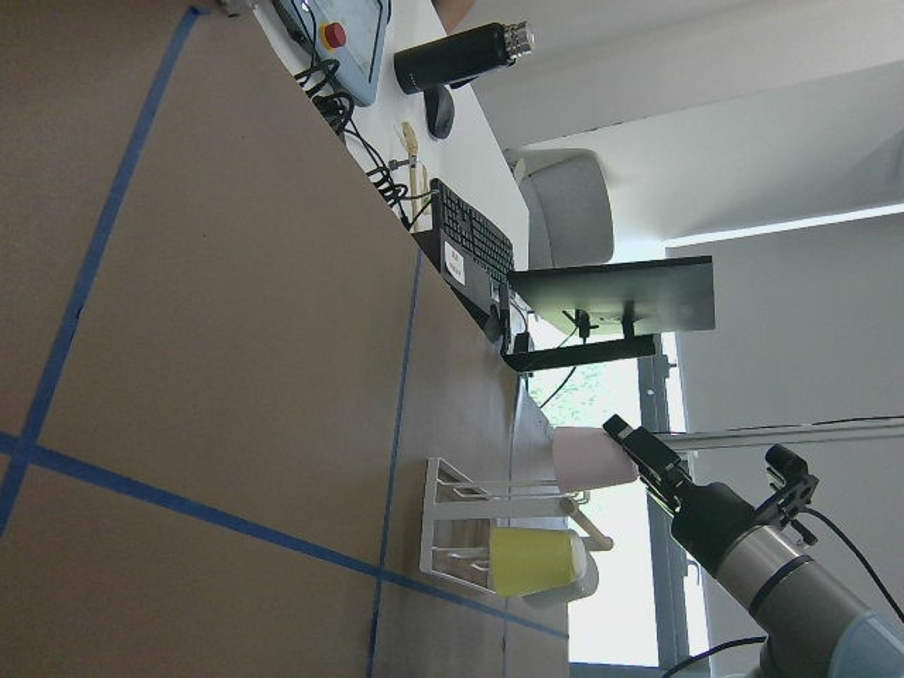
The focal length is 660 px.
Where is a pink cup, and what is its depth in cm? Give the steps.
Location: (589, 458)
Edge pixels: (554, 461), (624, 453)
Span in the image = √((624 − 554)² + (461 − 453)²) = 70 px
Physical span ≈ 8.4 cm
Distance from the camera = focal length × physical span / span in the image = 660 × 8.4 / 70 = 79.2 cm
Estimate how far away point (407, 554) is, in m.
0.71
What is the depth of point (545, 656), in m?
1.14
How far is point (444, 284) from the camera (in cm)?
90.2
